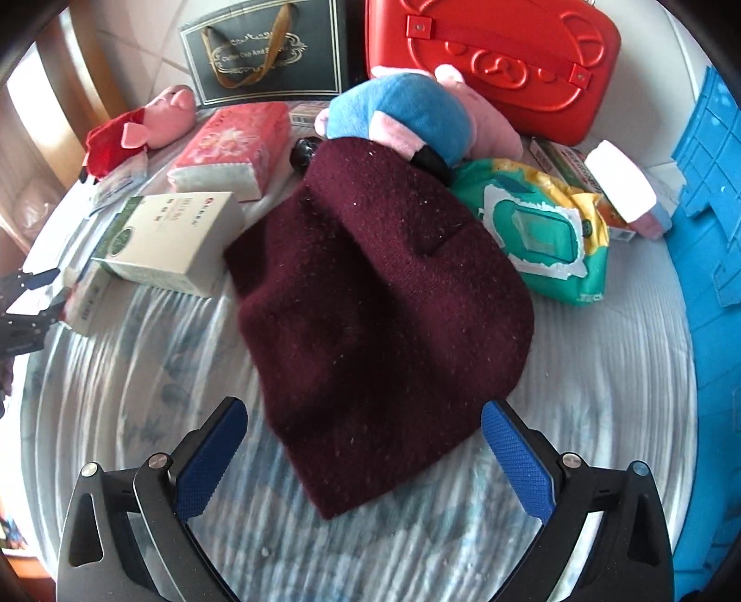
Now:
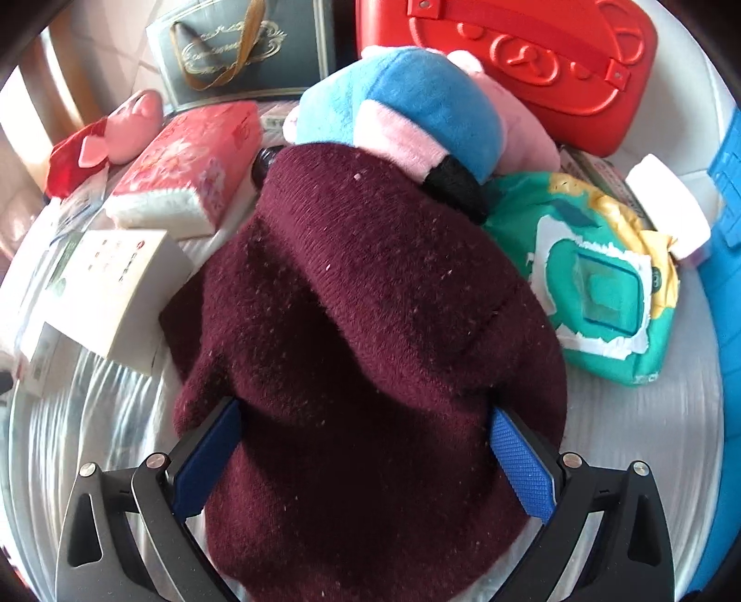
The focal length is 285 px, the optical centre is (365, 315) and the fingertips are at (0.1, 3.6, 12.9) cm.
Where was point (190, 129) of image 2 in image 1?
[237, 121]
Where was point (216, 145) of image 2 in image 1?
[263, 134]
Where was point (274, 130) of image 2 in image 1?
[299, 125]
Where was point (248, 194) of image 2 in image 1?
[286, 172]
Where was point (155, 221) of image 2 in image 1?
[214, 187]
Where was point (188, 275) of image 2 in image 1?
[243, 227]
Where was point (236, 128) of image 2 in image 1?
[275, 122]
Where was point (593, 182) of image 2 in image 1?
[556, 165]
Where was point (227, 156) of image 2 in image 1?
[270, 142]
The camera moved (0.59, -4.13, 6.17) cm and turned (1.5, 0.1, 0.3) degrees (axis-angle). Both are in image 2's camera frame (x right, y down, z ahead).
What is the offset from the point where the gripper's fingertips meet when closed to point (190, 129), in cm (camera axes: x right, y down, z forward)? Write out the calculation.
Match in image 1: (237, 121)
Lens distortion: too large to triangulate
Depth by eye: about 14.3 cm
Right of the camera: about -12.6 cm
Down from the camera: about -13.3 cm
From the fingertips = (right, down, depth) - fingertips = (-12.6, -13.3, 14.3) - (0.1, 3.6, 12.9) = (-12.7, -16.9, 1.4) cm
If I closed now, would that point be between the fingertips? no
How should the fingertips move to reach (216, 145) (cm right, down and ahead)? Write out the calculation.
Match in image 1: (263, 134)
Lens distortion: too large to triangulate
Depth by eye: about 13.8 cm
Right of the camera: about -9.4 cm
Down from the camera: about -10.7 cm
From the fingertips = (right, down, depth) - fingertips = (-9.4, -10.7, 13.8) - (0.1, 3.6, 12.9) = (-9.5, -14.3, 0.9) cm
If I closed now, would that point be between the fingertips? no
